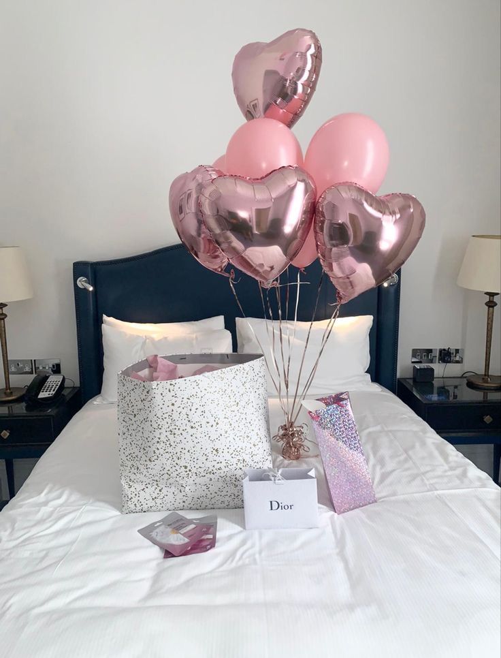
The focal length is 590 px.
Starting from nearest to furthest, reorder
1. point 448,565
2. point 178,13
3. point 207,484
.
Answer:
1. point 448,565
2. point 207,484
3. point 178,13

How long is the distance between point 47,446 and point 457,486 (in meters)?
1.71

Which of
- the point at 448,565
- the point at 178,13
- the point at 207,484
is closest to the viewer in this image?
the point at 448,565

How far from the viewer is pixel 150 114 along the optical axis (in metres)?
2.78

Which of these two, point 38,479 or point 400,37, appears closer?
point 38,479

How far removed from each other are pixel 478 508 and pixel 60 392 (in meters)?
1.93

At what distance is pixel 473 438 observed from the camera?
105 inches

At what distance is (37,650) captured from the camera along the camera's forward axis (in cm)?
109

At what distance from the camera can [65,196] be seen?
283cm

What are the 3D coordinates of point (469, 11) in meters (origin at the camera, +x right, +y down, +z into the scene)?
(1.00, -1.46, 2.72)

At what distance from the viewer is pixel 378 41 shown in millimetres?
2748

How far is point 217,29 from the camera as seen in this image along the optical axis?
2711 millimetres

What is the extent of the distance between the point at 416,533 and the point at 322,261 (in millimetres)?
733

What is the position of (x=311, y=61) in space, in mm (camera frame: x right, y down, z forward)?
(180, -790, 1751)

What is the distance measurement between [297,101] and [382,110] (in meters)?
1.17

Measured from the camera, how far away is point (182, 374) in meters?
1.79

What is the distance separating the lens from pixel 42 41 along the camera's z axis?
2.70 m

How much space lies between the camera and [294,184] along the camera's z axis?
1514 mm

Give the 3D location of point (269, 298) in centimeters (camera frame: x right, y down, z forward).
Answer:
(9, -15, 282)

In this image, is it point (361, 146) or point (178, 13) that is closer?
point (361, 146)

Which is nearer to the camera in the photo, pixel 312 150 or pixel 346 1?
pixel 312 150

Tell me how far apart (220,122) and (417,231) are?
1.50 m

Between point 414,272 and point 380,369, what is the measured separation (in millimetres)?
513
